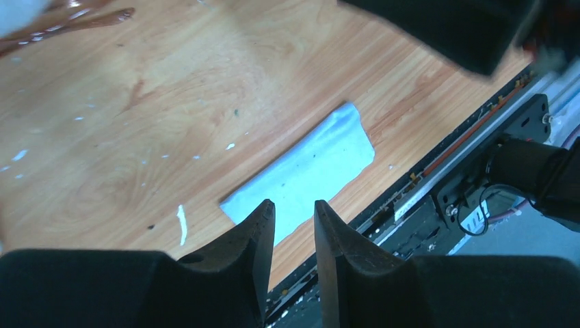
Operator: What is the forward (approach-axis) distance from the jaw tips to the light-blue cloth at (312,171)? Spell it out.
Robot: Three inches.
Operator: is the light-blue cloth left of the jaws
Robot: Nope.
